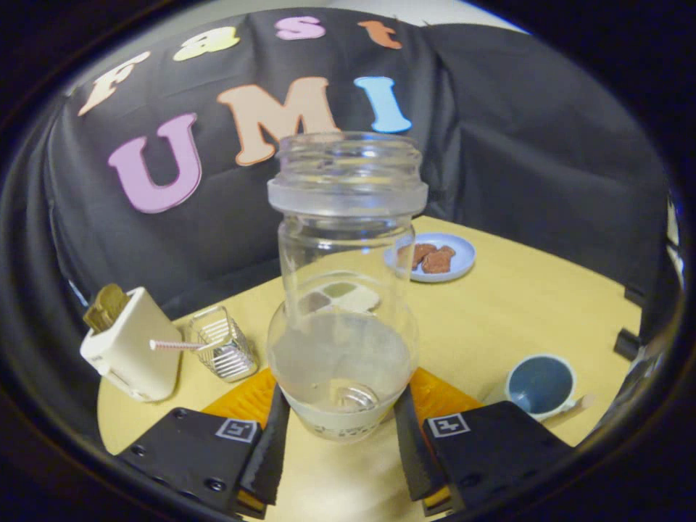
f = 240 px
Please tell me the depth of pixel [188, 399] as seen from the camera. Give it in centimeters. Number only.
23.4

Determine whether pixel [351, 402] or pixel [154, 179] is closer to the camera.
pixel [351, 402]

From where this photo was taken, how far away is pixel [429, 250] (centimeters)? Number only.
50.4

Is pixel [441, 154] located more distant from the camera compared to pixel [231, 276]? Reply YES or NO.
YES

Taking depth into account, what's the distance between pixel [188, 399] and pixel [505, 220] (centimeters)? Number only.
113.4

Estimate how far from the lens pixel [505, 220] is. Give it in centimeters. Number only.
80.1

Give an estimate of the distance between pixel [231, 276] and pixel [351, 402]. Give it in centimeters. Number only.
64.9

